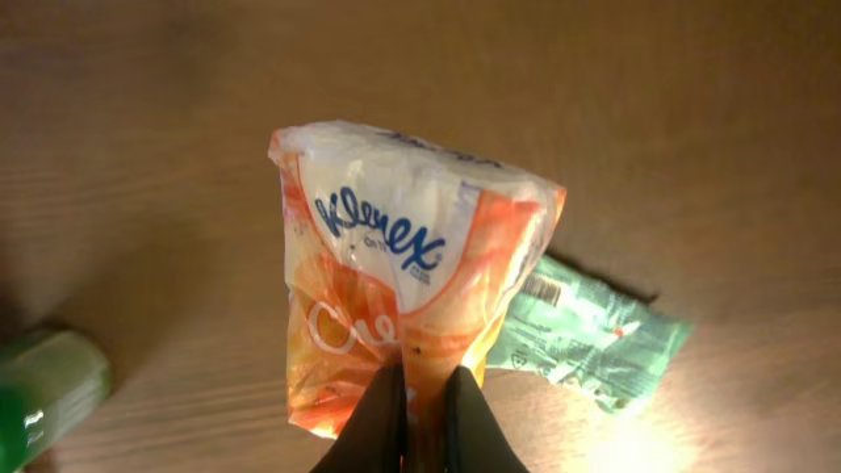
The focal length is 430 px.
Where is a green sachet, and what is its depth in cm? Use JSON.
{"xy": [585, 337], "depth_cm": 26.5}
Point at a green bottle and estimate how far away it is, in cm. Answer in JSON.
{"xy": [54, 367], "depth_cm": 24.8}
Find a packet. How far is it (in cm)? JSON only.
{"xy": [418, 222], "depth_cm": 8.0}
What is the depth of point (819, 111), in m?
0.276
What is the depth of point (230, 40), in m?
0.258
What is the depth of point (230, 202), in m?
0.272
